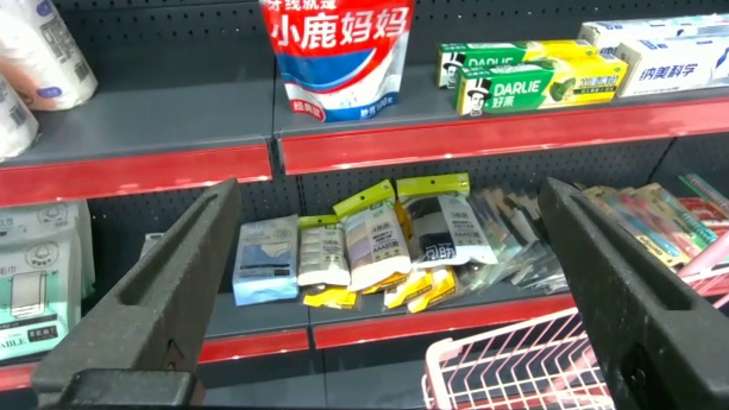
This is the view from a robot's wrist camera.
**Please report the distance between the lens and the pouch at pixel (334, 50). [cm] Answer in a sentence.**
The distance from the camera to the pouch at pixel (334, 50) is 37.2 centimeters.

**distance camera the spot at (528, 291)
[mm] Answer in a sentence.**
In camera coordinates, the spot at (528, 291) has a depth of 775 millimeters.

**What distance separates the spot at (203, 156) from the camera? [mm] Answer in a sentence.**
From the viewpoint of this photo, the spot at (203, 156) is 401 millimeters away.

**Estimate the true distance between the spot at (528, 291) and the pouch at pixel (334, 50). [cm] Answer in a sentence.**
Measured point to point, the spot at (528, 291) and the pouch at pixel (334, 50) are 62.2 centimeters apart.

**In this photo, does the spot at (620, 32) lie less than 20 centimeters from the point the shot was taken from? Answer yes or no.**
No.

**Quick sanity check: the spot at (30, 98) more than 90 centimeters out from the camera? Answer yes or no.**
No.

